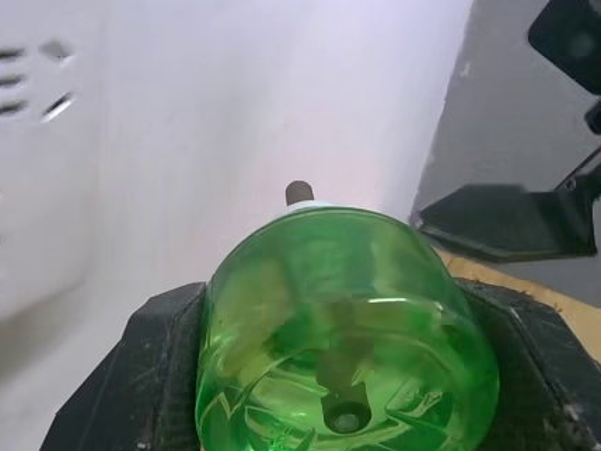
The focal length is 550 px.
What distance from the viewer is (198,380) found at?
0.075m

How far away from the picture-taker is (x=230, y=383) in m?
0.073

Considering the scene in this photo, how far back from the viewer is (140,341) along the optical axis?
7.5cm

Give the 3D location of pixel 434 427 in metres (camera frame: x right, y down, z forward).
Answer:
(0.020, 0.030, 0.080)

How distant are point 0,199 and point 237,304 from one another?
0.285ft

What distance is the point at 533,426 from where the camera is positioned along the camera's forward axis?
68 mm

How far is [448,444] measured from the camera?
0.081 metres

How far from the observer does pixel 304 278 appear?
76mm

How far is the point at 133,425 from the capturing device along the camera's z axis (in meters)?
0.061

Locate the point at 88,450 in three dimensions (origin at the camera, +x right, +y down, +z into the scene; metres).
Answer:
(-0.024, 0.025, 0.059)

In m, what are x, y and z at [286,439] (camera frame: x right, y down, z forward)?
(-0.002, 0.031, 0.079)

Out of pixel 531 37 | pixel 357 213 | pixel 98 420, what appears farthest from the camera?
pixel 531 37

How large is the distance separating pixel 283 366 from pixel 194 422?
0.016 meters

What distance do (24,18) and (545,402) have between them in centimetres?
12.7

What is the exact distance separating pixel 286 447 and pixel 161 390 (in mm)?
24

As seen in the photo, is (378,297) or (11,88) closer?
(378,297)

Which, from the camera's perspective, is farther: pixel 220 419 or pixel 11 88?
pixel 11 88

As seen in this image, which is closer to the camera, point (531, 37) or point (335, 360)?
point (335, 360)

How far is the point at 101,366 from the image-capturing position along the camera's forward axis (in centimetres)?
7.1

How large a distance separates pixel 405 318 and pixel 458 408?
0.056 feet

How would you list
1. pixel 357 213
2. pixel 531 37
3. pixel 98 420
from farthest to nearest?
1. pixel 531 37
2. pixel 357 213
3. pixel 98 420

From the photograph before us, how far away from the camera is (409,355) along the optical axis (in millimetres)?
75

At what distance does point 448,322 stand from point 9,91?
0.363 feet
